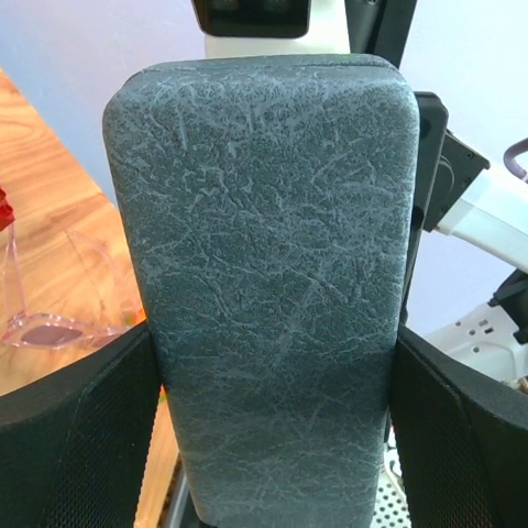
Q: How long is a straight line from the fingertips to the grey case at [264, 145]? (Unit: inches) No need to be exact. Reply in plain English.
A: 3 inches from the fingertips.
